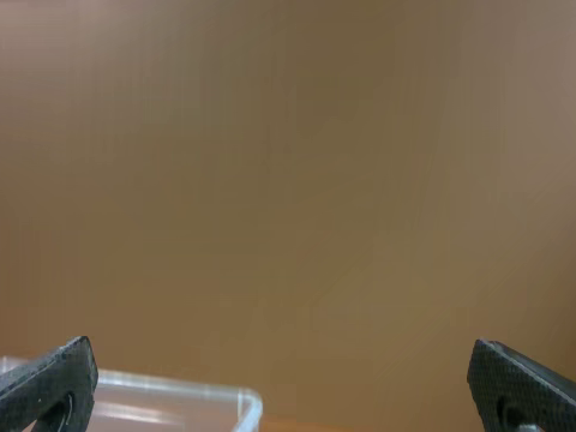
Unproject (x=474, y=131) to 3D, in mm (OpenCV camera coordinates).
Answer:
(263, -119, 541)

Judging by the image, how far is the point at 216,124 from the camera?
606 mm

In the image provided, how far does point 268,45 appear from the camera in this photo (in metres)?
0.569

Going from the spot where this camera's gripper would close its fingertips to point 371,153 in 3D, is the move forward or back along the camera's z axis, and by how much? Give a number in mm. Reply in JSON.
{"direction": "forward", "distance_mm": 478}

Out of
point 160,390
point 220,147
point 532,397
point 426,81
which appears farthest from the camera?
point 220,147

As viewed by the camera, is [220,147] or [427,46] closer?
[427,46]

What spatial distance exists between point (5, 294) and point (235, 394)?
56.7 centimetres

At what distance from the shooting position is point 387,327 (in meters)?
0.604

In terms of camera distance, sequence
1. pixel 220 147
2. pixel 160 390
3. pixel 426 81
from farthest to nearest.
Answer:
pixel 220 147
pixel 426 81
pixel 160 390

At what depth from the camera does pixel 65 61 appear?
2.057 feet

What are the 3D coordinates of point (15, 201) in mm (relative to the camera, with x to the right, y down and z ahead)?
(-493, -27, 704)

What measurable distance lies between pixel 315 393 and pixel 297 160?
0.377 m

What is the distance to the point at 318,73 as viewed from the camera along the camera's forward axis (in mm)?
563

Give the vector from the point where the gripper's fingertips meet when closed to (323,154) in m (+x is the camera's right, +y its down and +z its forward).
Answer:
(0.053, -0.128, 0.492)

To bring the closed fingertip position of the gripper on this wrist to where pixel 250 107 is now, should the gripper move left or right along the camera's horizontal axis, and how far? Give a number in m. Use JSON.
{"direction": "left", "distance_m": 0.058}

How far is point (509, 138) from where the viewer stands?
1.755 feet

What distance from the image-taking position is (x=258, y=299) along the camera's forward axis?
642mm

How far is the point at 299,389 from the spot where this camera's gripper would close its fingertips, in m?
0.599

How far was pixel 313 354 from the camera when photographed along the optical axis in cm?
62.9

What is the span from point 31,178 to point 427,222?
67.3cm

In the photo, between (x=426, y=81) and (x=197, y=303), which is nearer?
(x=426, y=81)

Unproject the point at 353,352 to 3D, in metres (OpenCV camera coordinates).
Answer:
(0.104, 0.216, 0.617)

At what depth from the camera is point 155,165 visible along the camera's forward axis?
63.8 cm

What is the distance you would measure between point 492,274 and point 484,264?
19 millimetres

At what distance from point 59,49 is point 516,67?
689 mm

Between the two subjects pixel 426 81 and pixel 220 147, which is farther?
pixel 220 147

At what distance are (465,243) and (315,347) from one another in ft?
0.931
